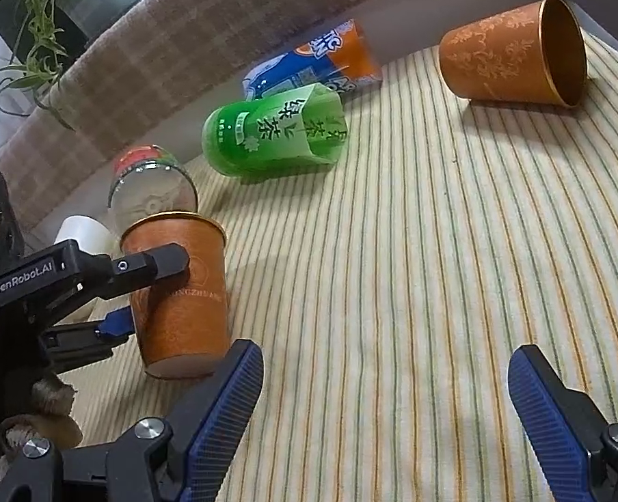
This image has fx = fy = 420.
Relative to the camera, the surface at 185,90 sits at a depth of 459 mm.
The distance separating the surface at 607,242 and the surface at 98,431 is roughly 373 mm.
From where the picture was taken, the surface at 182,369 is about 238 mm away.
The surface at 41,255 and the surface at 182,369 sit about 108 mm from each other.
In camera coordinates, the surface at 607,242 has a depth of 160 mm.
